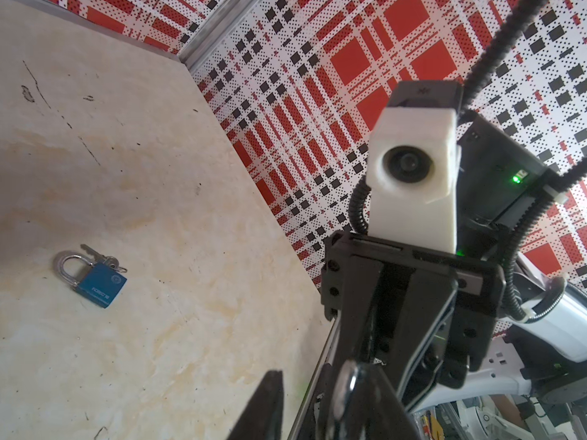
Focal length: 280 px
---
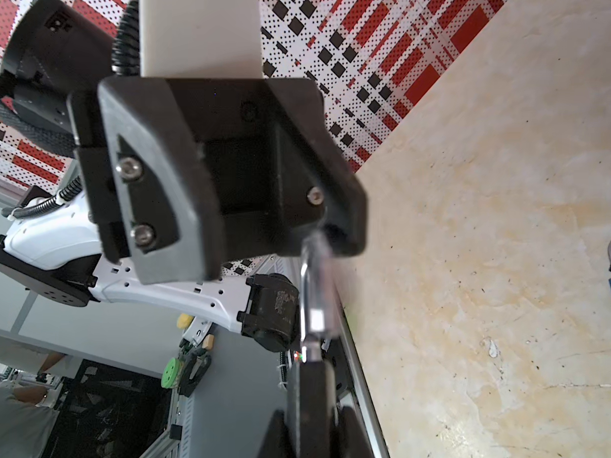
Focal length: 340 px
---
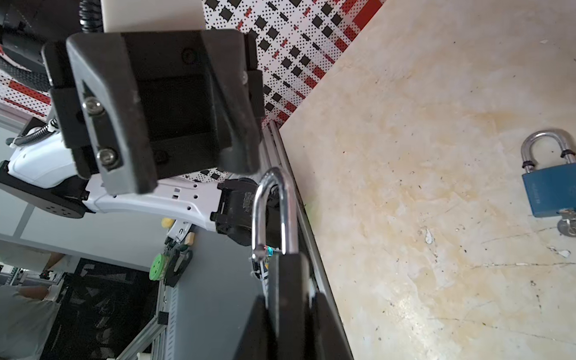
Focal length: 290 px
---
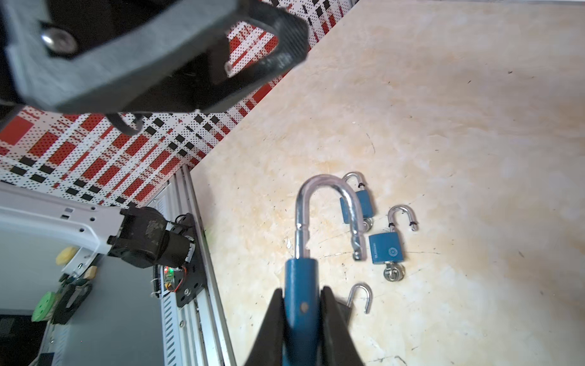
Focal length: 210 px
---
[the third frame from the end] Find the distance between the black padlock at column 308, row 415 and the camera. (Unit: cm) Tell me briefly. Looks like 8.0 cm.
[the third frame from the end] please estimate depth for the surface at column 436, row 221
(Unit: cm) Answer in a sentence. It's roughly 46.2 cm from the lens.
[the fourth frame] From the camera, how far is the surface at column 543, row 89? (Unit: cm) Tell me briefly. Somewhere near 27.2 cm.
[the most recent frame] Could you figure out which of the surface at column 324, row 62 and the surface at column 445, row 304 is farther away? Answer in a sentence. It would be the surface at column 324, row 62.
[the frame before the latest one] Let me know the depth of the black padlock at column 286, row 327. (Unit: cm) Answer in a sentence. That's 8.0 cm.
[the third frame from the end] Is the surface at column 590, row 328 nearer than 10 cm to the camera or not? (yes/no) no
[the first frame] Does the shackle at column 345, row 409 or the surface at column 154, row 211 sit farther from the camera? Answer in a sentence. The surface at column 154, row 211 sits farther back.
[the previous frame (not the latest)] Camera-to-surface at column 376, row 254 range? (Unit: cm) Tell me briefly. Approximately 40.1 cm.
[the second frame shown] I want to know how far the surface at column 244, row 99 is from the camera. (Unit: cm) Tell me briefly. Close to 12.9 cm.
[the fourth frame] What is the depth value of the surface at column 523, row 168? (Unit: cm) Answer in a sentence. I'd estimate 24.6 cm.
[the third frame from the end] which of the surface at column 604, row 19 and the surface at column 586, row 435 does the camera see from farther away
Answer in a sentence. My answer is the surface at column 604, row 19.
